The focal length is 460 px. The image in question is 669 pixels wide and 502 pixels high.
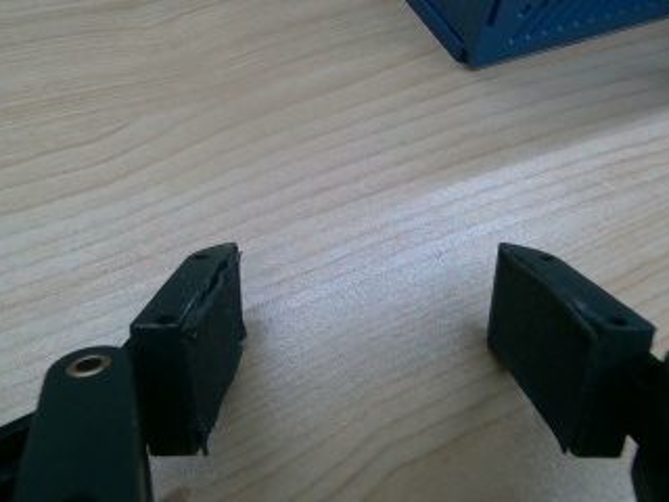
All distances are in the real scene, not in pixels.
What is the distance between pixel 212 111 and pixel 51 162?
0.163ft

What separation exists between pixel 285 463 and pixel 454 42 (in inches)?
5.53

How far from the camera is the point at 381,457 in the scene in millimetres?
94

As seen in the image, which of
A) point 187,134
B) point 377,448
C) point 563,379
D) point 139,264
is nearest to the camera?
point 563,379

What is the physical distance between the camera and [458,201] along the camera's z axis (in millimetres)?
127

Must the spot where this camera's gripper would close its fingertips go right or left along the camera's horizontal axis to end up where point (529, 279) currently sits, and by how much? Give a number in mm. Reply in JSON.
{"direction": "right", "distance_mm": 27}

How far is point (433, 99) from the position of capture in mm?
147

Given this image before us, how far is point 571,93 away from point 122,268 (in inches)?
5.83

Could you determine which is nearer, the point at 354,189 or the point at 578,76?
the point at 354,189

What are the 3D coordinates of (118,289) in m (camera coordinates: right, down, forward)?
(-0.054, 0.010, 0.111)

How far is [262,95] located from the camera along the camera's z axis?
14.7cm

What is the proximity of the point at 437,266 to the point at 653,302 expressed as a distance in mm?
53

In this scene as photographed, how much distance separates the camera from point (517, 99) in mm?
148

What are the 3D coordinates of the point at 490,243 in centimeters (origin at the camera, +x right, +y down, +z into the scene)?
(4.1, -0.2, 12.0)

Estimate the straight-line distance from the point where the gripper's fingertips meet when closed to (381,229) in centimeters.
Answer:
1.7

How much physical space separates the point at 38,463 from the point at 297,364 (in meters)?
0.061

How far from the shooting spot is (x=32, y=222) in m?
0.121

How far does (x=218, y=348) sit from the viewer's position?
7.7 centimetres

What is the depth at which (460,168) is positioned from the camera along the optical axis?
5.24 inches

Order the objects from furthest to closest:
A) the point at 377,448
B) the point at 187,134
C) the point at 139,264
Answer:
the point at 187,134, the point at 139,264, the point at 377,448

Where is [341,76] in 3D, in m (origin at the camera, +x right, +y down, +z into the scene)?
(0.002, -0.059, 0.152)

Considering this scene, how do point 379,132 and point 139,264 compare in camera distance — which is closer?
point 139,264

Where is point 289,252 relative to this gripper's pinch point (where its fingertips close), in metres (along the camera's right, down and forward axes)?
(-0.018, -0.007, 0.004)

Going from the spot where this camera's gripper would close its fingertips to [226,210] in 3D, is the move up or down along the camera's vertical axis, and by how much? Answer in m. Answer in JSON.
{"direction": "up", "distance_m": 0.019}

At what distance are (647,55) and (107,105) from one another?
0.184 meters

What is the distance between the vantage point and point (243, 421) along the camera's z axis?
0.317 feet

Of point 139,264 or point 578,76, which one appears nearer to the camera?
point 139,264
